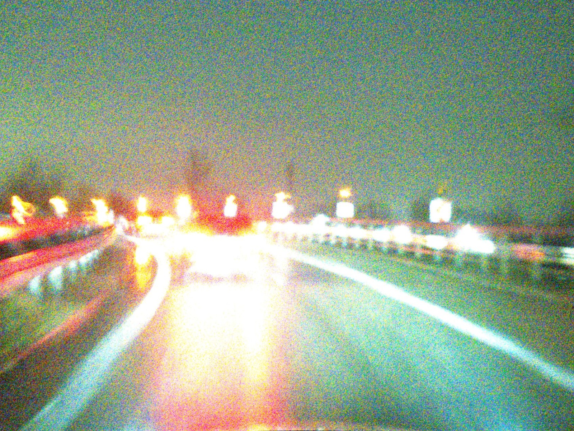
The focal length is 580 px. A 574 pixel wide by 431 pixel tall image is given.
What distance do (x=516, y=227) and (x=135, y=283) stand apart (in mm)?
8573

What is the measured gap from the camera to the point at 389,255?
61.4 feet

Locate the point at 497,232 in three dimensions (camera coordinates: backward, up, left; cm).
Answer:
(-1397, -39, -511)

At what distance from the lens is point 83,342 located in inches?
256

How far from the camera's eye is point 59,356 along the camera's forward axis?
6060 millimetres

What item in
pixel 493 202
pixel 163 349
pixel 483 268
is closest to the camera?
pixel 163 349

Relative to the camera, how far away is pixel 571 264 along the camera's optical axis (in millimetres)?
10759

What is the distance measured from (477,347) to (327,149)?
18997mm

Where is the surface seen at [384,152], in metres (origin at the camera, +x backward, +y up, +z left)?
(-24.89, 2.58, -4.20)

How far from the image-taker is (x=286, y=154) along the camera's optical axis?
32450mm

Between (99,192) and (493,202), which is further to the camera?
(99,192)

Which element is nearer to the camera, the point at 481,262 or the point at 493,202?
the point at 481,262

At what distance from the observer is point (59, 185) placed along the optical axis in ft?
209

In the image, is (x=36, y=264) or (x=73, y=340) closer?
(x=73, y=340)

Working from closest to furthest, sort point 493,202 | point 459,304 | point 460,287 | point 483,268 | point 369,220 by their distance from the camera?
point 459,304
point 460,287
point 483,268
point 493,202
point 369,220

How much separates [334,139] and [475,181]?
879 cm

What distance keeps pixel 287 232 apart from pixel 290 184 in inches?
102

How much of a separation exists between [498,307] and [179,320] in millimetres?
4926

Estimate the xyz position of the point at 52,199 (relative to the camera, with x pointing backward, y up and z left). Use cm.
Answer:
(-6352, 163, 2539)

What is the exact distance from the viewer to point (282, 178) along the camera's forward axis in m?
32.5

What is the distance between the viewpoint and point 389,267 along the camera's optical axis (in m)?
15.5

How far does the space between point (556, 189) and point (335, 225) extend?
15143mm

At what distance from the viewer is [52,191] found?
63.5 meters
